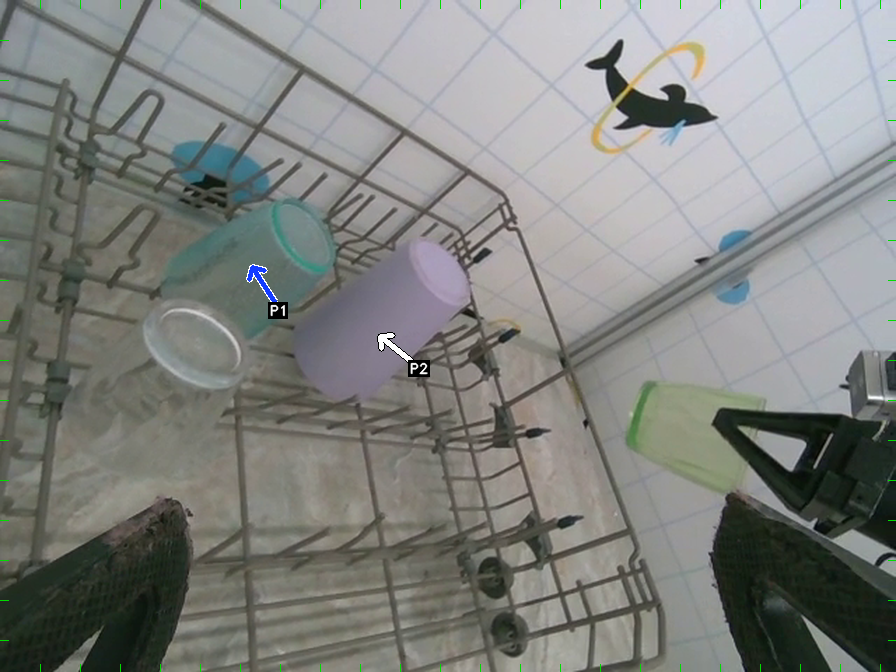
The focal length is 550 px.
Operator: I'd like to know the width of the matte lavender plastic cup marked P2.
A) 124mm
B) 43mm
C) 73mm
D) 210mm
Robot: C
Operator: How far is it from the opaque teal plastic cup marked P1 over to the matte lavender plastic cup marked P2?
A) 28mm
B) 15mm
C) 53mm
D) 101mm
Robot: D
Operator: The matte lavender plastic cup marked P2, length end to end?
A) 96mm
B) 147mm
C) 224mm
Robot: B
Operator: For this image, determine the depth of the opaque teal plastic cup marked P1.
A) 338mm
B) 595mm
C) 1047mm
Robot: A
